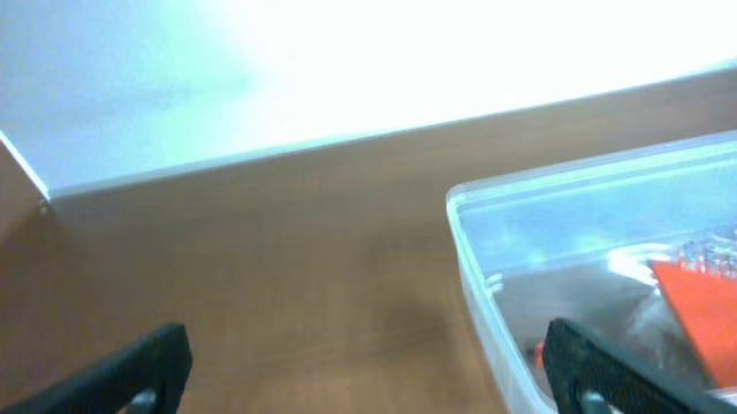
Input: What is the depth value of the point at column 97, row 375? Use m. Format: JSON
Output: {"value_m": 0.065}
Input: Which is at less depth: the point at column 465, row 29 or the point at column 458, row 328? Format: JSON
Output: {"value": "point at column 458, row 328"}
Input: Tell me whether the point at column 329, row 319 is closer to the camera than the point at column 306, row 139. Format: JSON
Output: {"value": true}
